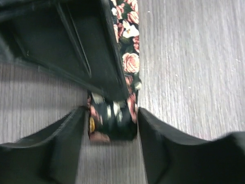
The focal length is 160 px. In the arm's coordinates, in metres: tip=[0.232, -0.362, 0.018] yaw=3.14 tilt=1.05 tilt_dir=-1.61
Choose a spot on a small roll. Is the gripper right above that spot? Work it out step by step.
Small roll: pixel (112, 119)
Where the gripper would land: (111, 110)
Gap right in the image ~ 0.000 m
Gap up in the image ~ -0.008 m
Image right, in the arm's axes = (cos(yaw), sin(yaw)) = (cos(3.14), sin(3.14)) = (-1.000, 0.002)
Image up, in the arm's axes = (-sin(yaw), cos(yaw)) = (-0.002, -1.000)
Move = gap right * image right + gap up * image up = 0.000 * (-1.000, 0.002) + (-0.008) * (-0.002, -1.000) = (0.000, 0.008) m
New position = tip + move = (0.232, -0.362) + (0.000, 0.008) = (0.232, -0.354) m
Length of the move = sqrt(0.000**2 + 0.008**2) = 0.008 m
Lined up (within 0.02 m)? 0.008 < 0.02, so yes
